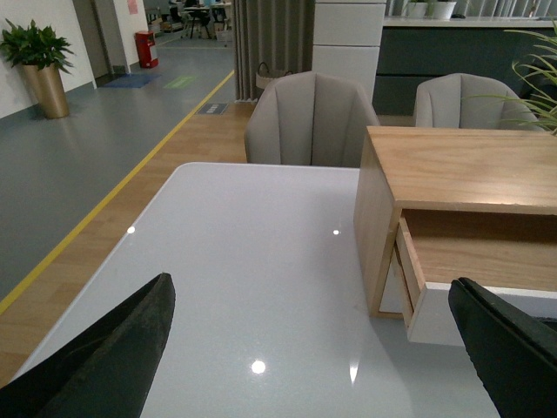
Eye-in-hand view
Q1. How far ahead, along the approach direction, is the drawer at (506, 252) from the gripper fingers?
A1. 27.8 cm in the pointing direction.

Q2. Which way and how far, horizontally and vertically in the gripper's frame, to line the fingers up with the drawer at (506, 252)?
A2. Go 28.3 cm to the right and 19.3 cm down.

